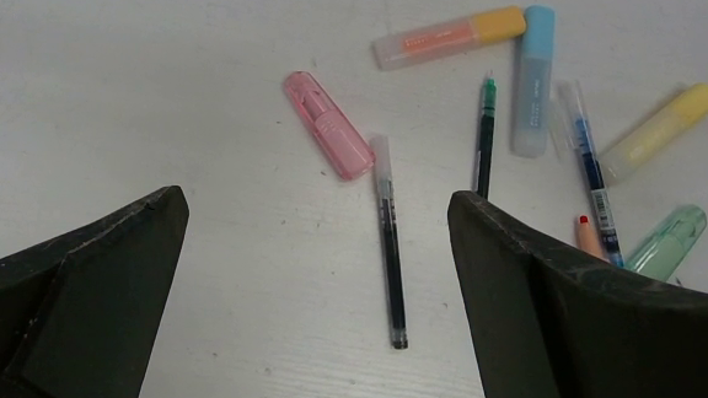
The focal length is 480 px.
In gripper-forward terms, how far away is the black pen at [384, 181] from the tips? A rough figure will do. Don't use digits. -> Eleven centimetres
Euclidean distance, fingertips → the yellow marker at [698, 101]? A rough figure will do. Don't use digits. -> Thirty-seven centimetres
What side-to-side motion aligns the claw with the black pen at [384, 181]? A rough figure will do. Don't use digits. -> Four centimetres right
fingers to the pink marker at [343, 144] how far
A rough figure will do. Don't use digits. -> Eighteen centimetres
